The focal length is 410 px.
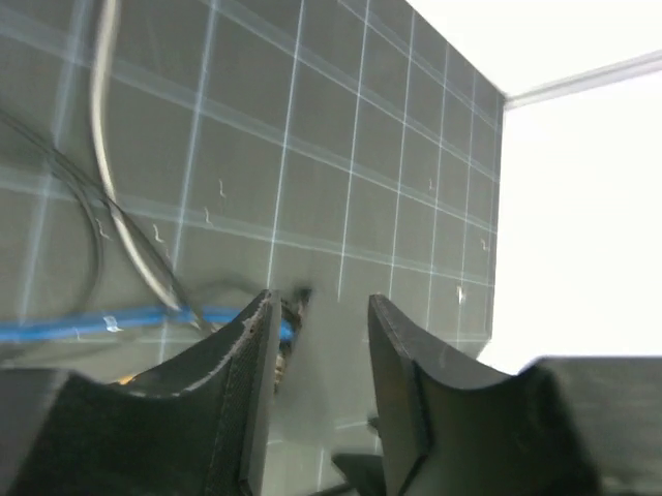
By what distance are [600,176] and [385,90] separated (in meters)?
0.473

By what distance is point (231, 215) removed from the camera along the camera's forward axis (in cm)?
40.0

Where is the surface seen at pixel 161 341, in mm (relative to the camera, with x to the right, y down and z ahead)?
(-148, 80, 352)

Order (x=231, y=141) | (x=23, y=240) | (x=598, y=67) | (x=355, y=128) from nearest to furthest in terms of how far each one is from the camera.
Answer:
(x=23, y=240), (x=231, y=141), (x=355, y=128), (x=598, y=67)

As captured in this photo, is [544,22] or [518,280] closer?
[544,22]

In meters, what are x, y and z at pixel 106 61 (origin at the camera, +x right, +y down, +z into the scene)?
(-0.181, -0.151, 0.321)

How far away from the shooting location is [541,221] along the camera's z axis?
0.818 metres

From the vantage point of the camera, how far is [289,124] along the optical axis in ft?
1.482

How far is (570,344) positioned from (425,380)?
83.0cm

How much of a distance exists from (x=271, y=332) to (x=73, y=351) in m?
0.256

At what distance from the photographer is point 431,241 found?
657mm

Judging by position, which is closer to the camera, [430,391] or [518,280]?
[430,391]

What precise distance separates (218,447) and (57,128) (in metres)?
0.322

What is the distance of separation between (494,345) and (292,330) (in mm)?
541

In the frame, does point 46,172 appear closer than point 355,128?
Yes

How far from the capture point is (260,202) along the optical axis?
1.394ft

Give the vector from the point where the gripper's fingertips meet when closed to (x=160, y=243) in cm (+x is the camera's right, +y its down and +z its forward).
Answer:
(-14.5, -2.4, 20.2)

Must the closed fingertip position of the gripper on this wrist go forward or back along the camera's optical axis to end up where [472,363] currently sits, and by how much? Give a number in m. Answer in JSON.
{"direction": "back", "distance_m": 0.069}

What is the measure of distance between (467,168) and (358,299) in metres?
0.366

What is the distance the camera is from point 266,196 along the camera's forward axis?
0.430 meters

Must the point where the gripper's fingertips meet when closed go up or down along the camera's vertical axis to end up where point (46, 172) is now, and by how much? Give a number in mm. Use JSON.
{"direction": "up", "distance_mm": 75}

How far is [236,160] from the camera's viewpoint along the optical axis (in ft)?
1.328

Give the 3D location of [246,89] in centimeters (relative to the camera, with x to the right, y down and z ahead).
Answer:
(-8.7, -16.4, 41.3)

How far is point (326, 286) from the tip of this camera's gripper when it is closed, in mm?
343

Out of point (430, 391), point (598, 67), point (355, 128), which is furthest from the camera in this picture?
point (598, 67)

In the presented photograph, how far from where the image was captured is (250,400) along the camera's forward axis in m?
0.092

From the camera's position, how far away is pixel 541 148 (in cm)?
83.7
